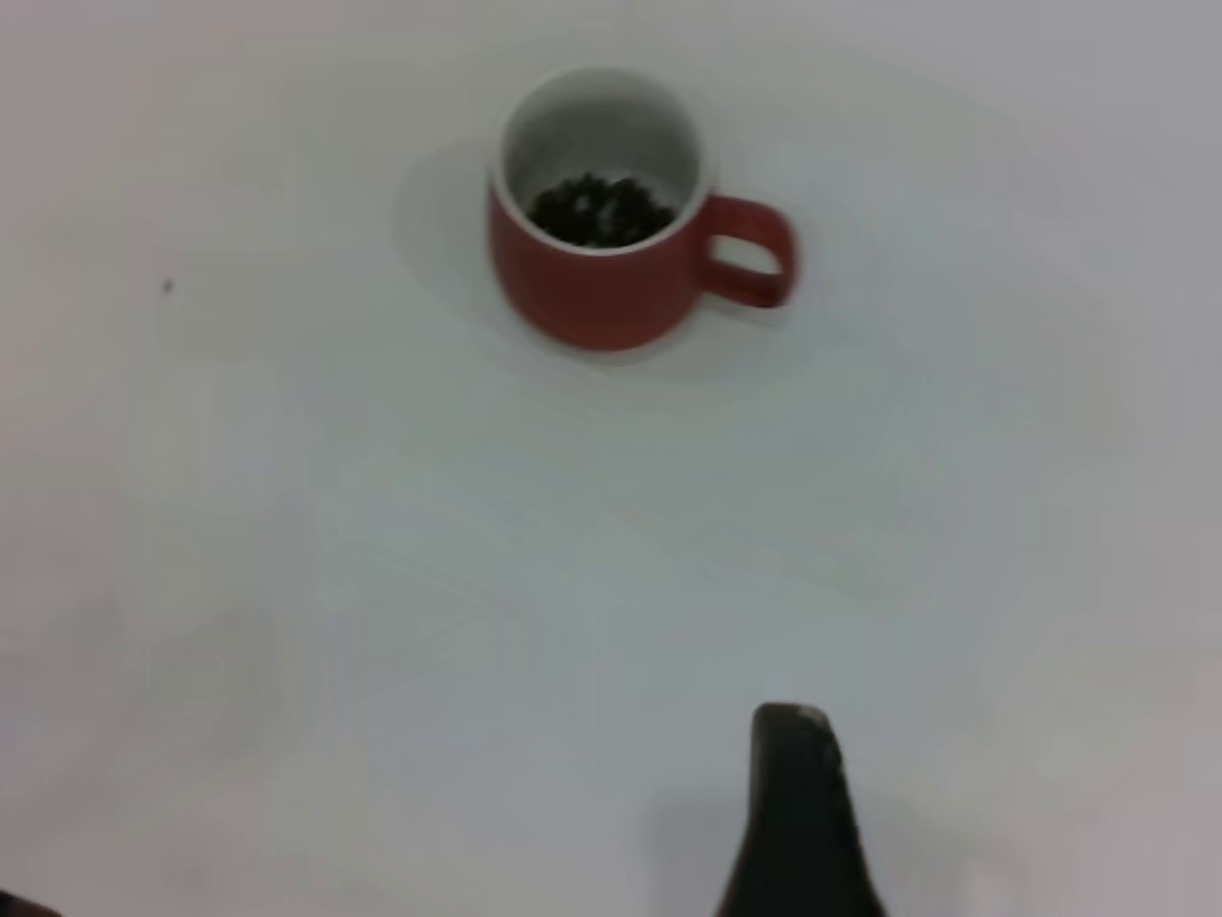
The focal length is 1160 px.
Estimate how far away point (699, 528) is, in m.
0.464
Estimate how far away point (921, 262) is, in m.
0.498
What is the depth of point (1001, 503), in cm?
46.8
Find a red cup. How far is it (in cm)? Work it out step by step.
Location: (608, 123)
Endpoints: (594, 69), (667, 330)
Apparent size = sqrt((667 - 594)^2 + (330 - 69)^2) = 271 px
Real size: about 10.4 cm
Depth = focal length * real size / apparent size = 1160 * 10.4 / 271 = 44.5 cm
